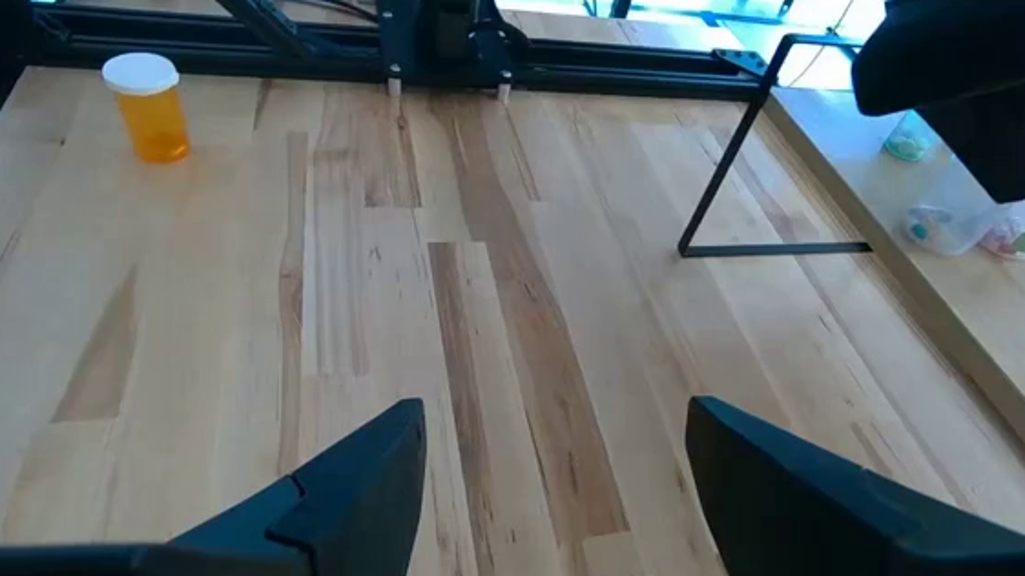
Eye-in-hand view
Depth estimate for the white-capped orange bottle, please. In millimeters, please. roughly 401 mm
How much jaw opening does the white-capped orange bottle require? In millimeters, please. roughly 41 mm
